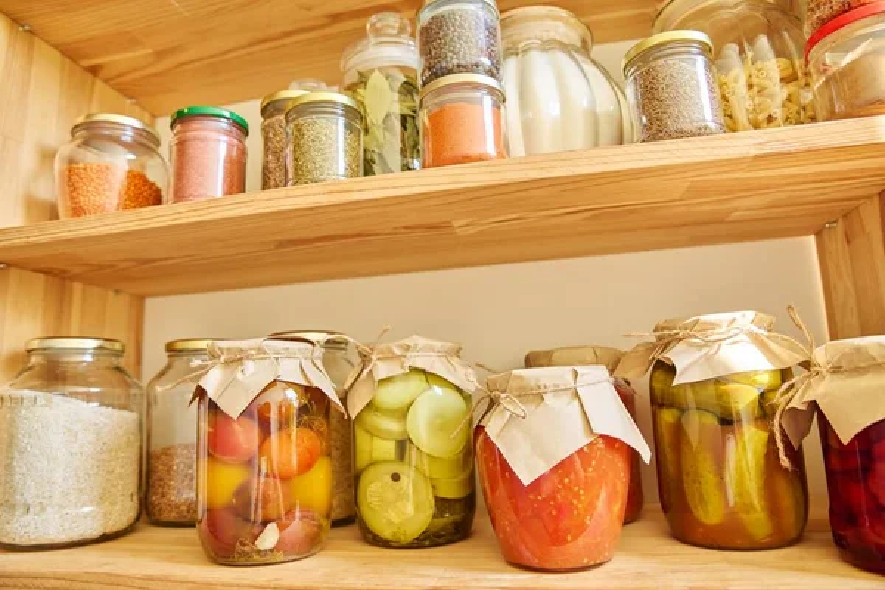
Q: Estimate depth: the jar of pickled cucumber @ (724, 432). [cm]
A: 61.1 cm
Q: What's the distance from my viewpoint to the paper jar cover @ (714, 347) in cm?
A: 61.7 cm
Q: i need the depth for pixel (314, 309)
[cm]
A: 88.6 cm
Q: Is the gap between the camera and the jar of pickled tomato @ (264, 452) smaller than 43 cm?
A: no
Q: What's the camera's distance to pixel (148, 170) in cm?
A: 81.4 cm
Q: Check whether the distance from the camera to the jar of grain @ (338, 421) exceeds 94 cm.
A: no
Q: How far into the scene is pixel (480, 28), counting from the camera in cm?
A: 69.3 cm
